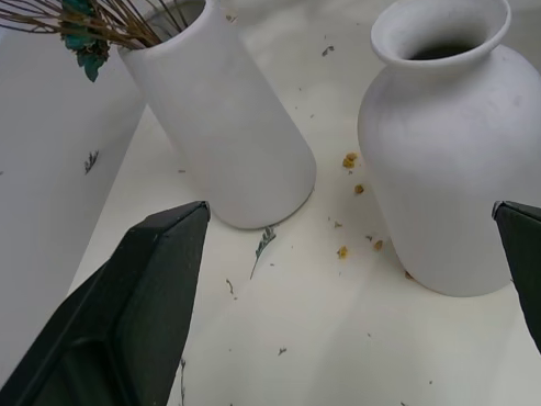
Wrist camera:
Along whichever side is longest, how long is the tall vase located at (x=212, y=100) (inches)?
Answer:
about 5.6 inches
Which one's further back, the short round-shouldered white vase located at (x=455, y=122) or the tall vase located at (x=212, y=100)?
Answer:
the tall vase
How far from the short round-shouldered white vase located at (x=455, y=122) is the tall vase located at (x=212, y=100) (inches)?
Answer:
about 5.0 inches
